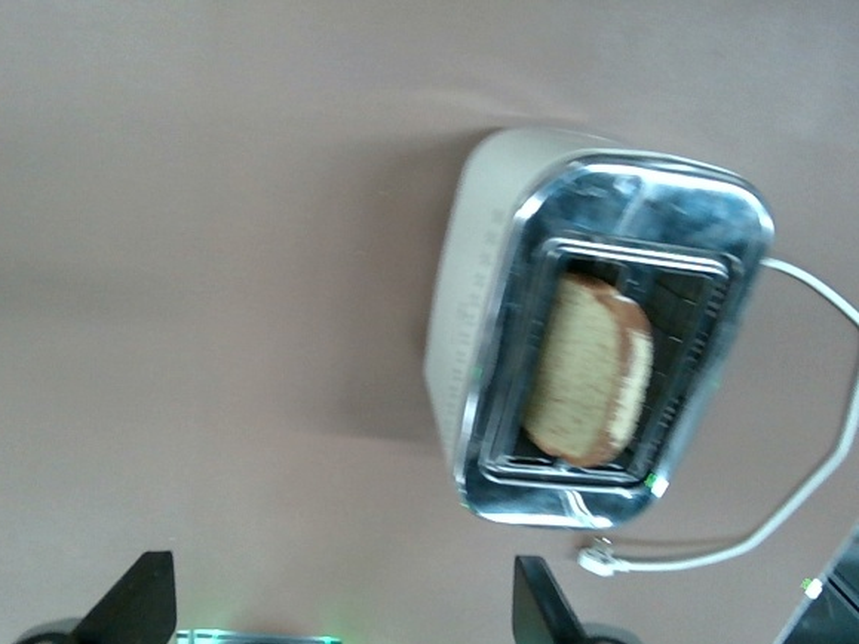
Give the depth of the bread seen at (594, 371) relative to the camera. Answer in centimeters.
31.4 centimeters
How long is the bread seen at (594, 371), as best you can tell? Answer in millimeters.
103 millimeters
